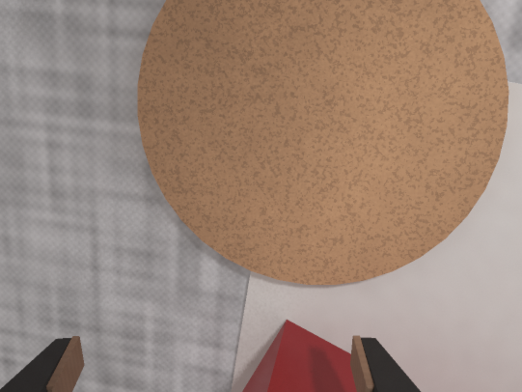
For point x=227, y=362 and point x=223, y=32, how much farther from the camera is the first (cm)? 4.1 centimetres
which of point x=51, y=312 and the coaster near x=322, y=112 does the camera see from farther away Point x=51, y=312
Guess how far point x=6, y=50 is from the lens. Report lengths in cm. 15.1 centimetres
Quick one: depth of point x=161, y=284 (cm)? 16.7 centimetres
